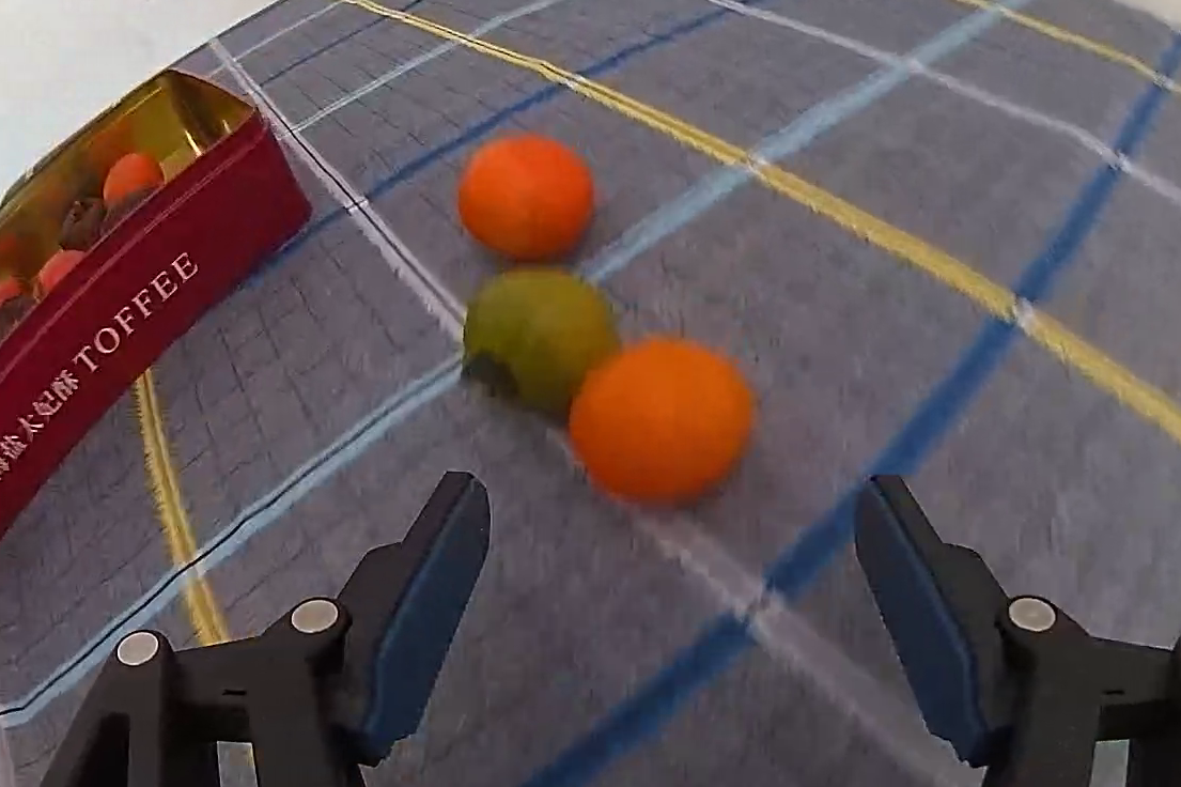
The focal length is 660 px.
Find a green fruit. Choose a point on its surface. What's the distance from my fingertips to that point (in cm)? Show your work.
Where the fingertips would meet: at (675, 493), depth ≈ 12.9 cm
Green fruit: at (541, 330), depth ≈ 14.4 cm
Ahead = object depth - fingertip depth = 14.4 - 12.9 = 1.5 cm
Right of the fingertips ≈ -2.9 cm
Down from the fingertips ≈ -3.2 cm
Total distance = sqrt(ahead^2 + right^2 + down^2) = sqrt(1.5^2 + (-2.9)^2 + (-3.2)^2) = 4.6 cm
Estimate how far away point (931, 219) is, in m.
0.20
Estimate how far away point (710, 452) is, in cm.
12.9
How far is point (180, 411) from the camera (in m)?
0.17
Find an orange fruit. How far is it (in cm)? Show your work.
Position in the image: (659, 422)
Opposite edges: (588, 471), (737, 371)
Span in the image = sqrt((737 - 588)^2 + (471 - 371)^2) = 179 px
Real span ≈ 3.8 cm
Depth = focal length * real span / span in the image = 660 * 3.8 / 179 = 14.0 cm
